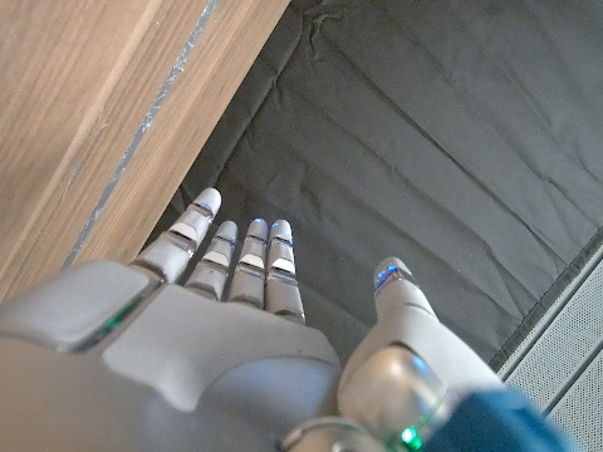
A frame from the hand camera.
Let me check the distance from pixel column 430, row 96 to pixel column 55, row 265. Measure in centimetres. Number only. 64.5
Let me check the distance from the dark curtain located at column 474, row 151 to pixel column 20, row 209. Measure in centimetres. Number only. 70.0
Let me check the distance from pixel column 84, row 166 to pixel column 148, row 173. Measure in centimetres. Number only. 13.6
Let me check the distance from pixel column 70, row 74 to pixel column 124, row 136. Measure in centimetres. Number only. 9.7
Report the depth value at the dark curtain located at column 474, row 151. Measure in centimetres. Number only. 60.1
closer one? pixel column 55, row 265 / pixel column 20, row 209 pixel column 20, row 209
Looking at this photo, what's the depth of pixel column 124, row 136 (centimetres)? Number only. 26.2
